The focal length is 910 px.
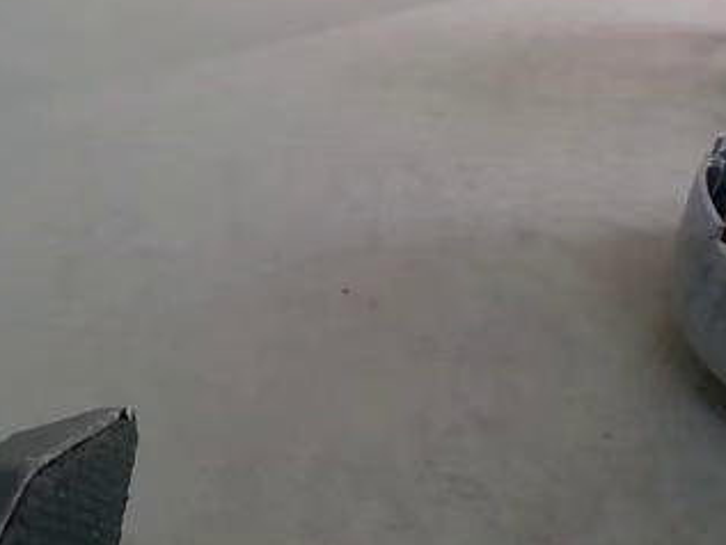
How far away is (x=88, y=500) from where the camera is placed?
90 millimetres

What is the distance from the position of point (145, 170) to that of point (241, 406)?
0.230ft

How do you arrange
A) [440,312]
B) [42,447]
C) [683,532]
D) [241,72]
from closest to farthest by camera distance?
[42,447] → [683,532] → [440,312] → [241,72]

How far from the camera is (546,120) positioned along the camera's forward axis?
0.217 m

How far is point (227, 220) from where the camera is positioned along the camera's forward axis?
0.174 meters

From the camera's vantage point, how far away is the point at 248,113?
209mm

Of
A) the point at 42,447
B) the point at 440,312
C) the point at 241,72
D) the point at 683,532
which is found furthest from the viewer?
the point at 241,72

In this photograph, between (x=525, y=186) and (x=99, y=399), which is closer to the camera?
(x=99, y=399)

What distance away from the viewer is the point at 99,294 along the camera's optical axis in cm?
15.3

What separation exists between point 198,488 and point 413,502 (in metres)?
0.030

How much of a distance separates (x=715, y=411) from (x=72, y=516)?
4.05 inches

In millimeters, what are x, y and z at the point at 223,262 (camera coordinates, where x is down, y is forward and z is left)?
(-2, 163, 25)

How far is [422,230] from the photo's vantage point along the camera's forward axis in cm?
17.6

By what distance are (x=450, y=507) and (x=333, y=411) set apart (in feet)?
0.079

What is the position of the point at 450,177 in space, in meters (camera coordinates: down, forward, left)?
(-0.020, 0.193, -0.018)

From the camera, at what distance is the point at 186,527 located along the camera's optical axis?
116 mm

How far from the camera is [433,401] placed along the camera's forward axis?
13.9 cm

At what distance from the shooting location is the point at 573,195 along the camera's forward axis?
7.50 inches

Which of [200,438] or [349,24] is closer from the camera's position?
[200,438]

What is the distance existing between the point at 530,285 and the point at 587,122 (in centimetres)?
6.8

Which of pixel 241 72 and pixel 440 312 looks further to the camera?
pixel 241 72

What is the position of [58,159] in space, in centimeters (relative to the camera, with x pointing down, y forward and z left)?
(-2.3, 18.7, 6.3)

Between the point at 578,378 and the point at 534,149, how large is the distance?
0.074 m
